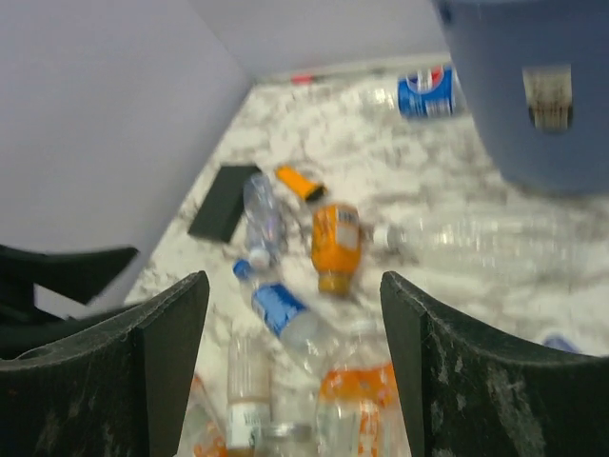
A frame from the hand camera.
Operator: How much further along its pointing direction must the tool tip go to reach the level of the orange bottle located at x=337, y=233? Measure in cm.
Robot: About 22.4 centimetres along the axis.
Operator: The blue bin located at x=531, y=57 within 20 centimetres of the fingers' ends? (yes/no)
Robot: no
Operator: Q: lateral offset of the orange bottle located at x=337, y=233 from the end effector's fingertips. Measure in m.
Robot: 0.045 metres right, roughly.
